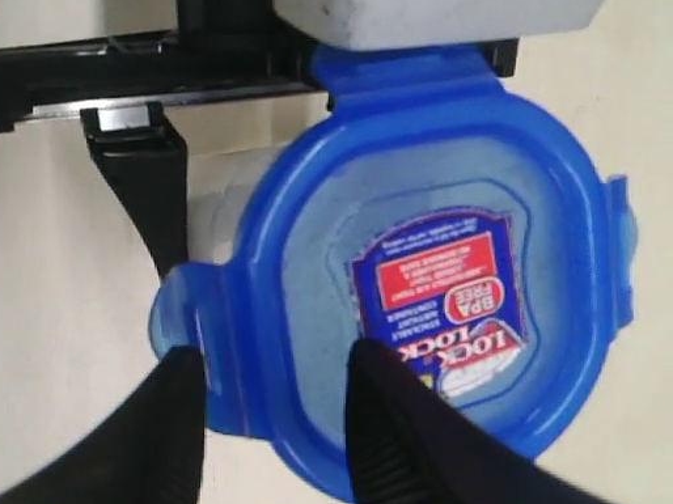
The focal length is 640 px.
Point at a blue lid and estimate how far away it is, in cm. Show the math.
Pixel: (439, 221)
Opposite edges: (290, 466), (533, 105)
Size in the image = sqrt((533 - 290)^2 + (466 - 105)^2) = 435 px
Physical size: about 8.8 cm
Depth = focal length * physical size / size in the image = 640 * 8.8 / 435 = 12.9 cm
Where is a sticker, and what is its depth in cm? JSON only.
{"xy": [435, 286], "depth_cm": 13.2}
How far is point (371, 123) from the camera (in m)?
0.123
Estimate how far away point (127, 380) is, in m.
0.286
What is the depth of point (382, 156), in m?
0.126
